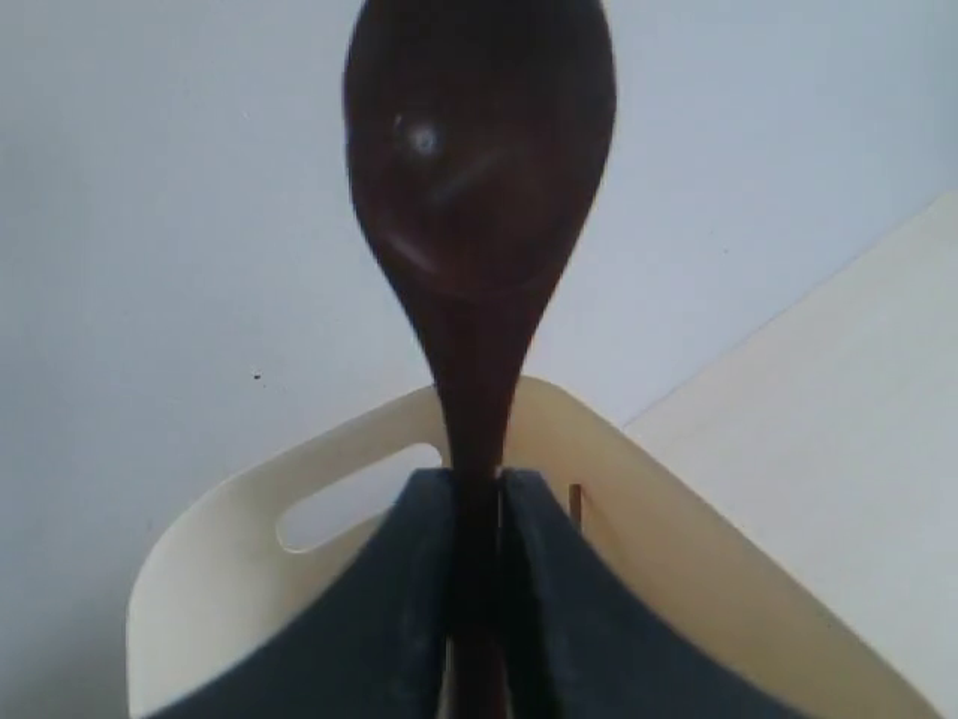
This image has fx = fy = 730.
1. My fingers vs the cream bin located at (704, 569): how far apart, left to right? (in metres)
The TCP must translate sideways to align with the cream bin located at (704, 569), by 0.074 m to the right.
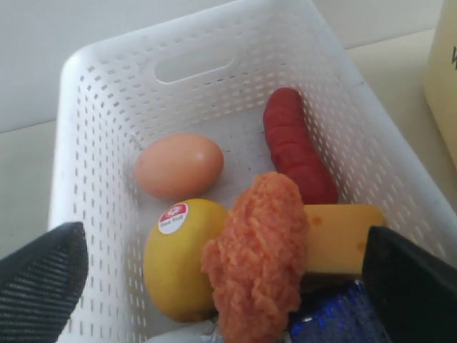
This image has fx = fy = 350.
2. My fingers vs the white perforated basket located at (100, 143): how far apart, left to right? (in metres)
The TCP must translate sideways to align with the white perforated basket located at (100, 143), by 0.077 m to the left.
